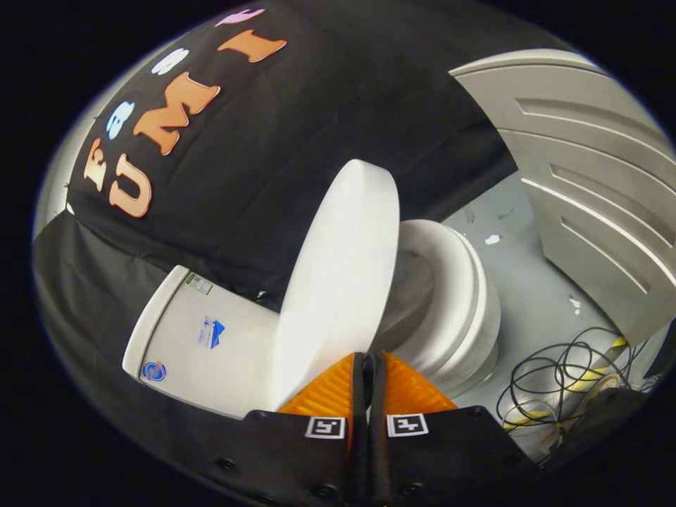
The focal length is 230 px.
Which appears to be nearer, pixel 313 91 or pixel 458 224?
pixel 313 91

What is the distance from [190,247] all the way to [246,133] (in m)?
0.77

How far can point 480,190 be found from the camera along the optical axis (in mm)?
994

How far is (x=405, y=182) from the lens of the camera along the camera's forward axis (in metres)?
0.99

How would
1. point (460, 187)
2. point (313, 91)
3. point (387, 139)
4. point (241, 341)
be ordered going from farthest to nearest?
point (460, 187), point (387, 139), point (313, 91), point (241, 341)

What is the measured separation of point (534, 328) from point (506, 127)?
56.9 cm

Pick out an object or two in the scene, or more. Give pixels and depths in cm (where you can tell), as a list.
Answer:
- white toilet lid (339, 282)
- seat (466, 296)
- grey floor (529, 282): 51.1 cm
- tank (199, 345): 37.7 cm

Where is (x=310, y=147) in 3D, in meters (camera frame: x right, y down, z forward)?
(-0.127, -0.508, 0.852)

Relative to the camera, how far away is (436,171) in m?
0.96

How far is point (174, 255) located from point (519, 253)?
171.3 centimetres

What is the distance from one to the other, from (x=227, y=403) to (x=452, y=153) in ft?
4.33

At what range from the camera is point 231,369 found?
1.244ft

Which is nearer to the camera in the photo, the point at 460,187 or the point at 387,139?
the point at 387,139

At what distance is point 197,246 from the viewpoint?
3.618 feet

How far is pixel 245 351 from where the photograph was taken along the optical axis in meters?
0.44

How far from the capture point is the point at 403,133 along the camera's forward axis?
2.731ft

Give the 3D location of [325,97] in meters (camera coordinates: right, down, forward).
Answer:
(-0.079, -0.724, 0.703)

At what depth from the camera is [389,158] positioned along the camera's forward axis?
909mm
